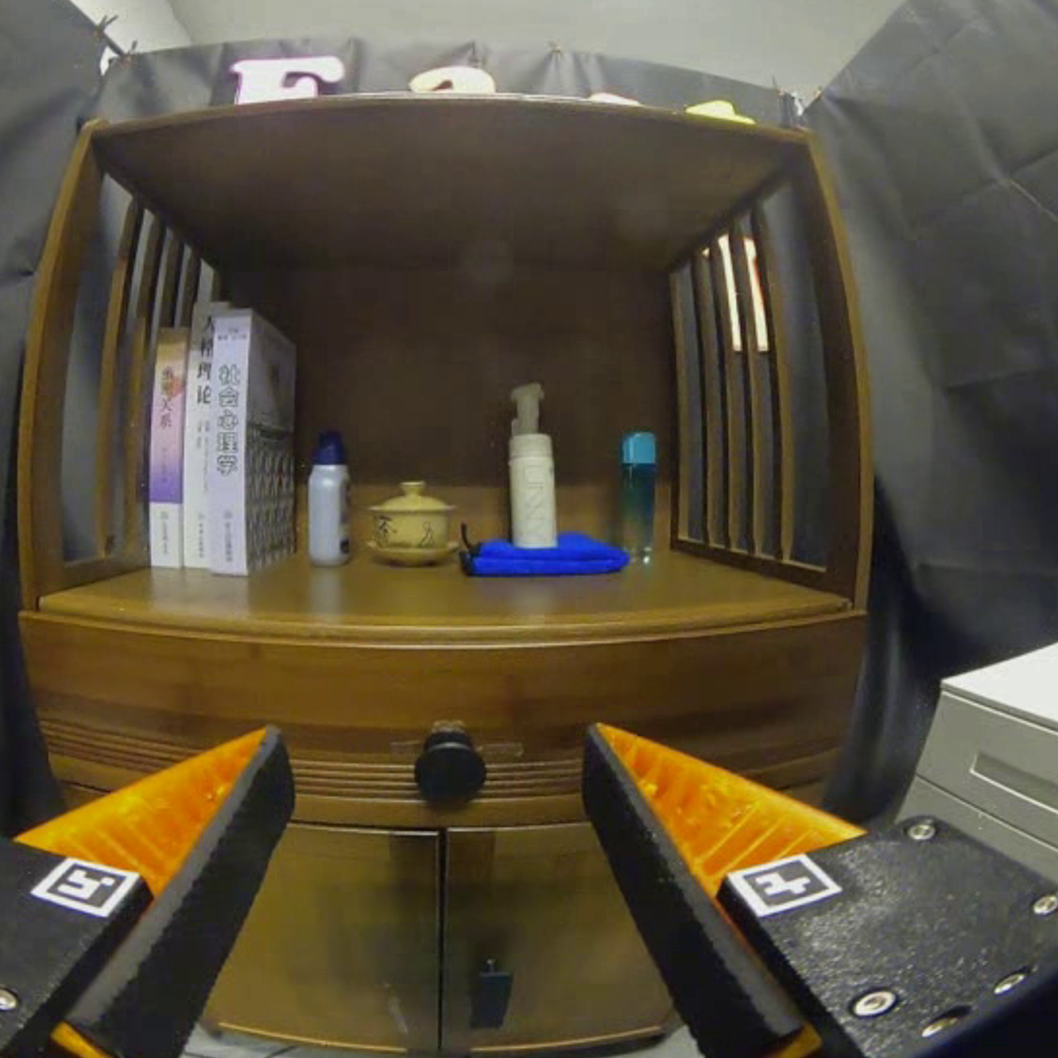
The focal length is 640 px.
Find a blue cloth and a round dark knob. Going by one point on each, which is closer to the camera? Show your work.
Blue cloth: at (547, 557), depth ≈ 53.0 cm
Round dark knob: at (450, 764), depth ≈ 28.5 cm
Comparison: 28.5 < 53.0
Closer: round dark knob
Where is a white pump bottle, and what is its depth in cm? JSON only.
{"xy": [531, 471], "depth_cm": 61.2}
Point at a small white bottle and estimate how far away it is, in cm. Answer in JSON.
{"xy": [328, 504], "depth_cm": 56.3}
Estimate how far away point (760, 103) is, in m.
1.28
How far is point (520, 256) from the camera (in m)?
0.66
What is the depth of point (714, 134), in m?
0.36
